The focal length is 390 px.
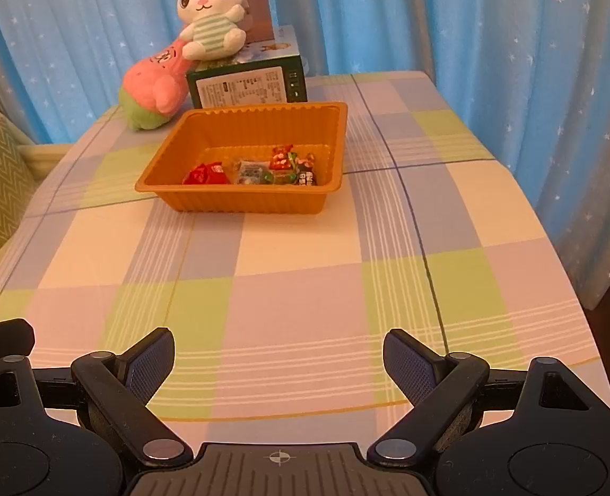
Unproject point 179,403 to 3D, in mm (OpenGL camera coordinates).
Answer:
(-116, -148, -343)

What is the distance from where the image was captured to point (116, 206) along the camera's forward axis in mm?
579

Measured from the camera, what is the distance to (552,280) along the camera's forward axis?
39.0 centimetres

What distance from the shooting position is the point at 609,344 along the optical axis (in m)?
1.044

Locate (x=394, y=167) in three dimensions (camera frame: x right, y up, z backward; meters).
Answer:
(0.134, 0.118, -0.570)

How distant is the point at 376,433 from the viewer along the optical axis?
30.7 centimetres

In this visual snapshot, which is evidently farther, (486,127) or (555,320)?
(486,127)

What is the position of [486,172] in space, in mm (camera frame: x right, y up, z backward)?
(269, 109, -539)

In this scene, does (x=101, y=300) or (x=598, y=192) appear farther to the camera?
(x=598, y=192)

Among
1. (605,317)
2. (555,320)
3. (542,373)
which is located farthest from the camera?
(605,317)

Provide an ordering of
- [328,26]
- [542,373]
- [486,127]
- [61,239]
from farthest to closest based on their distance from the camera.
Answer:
1. [486,127]
2. [328,26]
3. [61,239]
4. [542,373]

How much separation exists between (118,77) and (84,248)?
0.833m

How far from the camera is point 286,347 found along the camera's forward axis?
1.244 ft

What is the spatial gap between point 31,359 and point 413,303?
44.6 centimetres

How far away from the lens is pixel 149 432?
61 millimetres

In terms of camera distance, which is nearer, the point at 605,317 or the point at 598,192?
the point at 598,192

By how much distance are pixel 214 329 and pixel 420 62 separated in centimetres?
75.7

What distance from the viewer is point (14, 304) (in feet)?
1.463

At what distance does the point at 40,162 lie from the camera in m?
1.226

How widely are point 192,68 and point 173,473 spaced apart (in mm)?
711

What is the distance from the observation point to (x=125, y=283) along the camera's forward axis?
18.13 inches

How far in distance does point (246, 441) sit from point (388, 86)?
726 mm

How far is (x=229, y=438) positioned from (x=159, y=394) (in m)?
0.086
